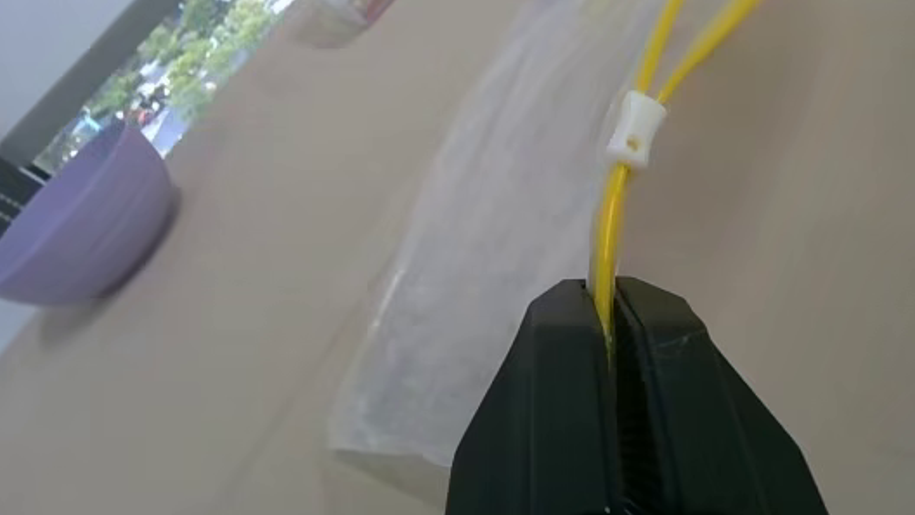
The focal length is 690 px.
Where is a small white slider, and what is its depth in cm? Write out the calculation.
Pixel: (643, 113)
Edge pixels: (624, 163), (648, 97)
Apparent size = sqrt((648 - 624)**2 + (163 - 97)**2) = 70 px
Actual size ~ 1.3 cm
Depth = focal length * actual size / apparent size = 690 * 1.3 / 70 = 12.8 cm
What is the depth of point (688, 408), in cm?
6.7
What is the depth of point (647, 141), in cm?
12.6
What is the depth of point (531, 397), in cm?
6.8
